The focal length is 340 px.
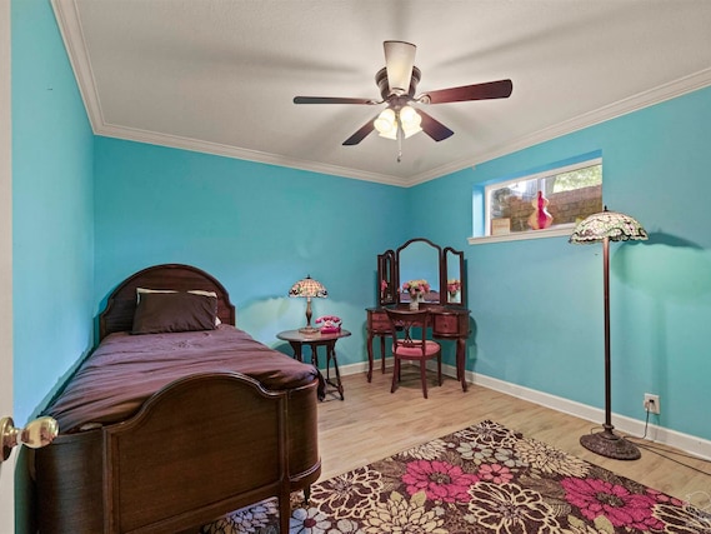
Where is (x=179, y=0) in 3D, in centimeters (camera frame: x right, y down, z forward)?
(-84, -127, 161)

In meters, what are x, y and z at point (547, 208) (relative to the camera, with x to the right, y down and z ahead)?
(1.84, -0.56, 3.28)

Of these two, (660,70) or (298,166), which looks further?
(298,166)

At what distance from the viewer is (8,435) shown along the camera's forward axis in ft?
1.93

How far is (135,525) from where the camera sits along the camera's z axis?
1217mm

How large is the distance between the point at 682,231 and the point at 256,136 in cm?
338

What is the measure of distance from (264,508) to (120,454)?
93 centimetres

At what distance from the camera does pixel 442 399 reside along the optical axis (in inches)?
128

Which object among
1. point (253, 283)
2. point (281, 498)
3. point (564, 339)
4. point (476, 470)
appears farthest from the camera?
point (253, 283)

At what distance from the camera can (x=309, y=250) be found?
154 inches

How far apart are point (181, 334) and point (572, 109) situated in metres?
3.55

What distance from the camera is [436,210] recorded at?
4.27 m

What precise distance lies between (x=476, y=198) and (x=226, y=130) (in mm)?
2658

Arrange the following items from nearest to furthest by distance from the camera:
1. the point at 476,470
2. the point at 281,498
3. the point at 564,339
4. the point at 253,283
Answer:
the point at 281,498
the point at 476,470
the point at 564,339
the point at 253,283

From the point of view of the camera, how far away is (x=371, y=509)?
69.3 inches

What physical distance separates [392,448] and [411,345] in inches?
46.8

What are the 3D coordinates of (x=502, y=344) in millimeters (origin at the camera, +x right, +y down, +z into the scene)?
(1497, 787, 3482)

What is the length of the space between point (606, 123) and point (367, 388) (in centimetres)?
316

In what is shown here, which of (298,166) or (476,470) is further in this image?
(298,166)

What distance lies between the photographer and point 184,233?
3232mm

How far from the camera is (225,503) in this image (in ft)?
4.62

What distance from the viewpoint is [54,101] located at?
1584 mm

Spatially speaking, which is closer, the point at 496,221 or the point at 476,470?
the point at 476,470
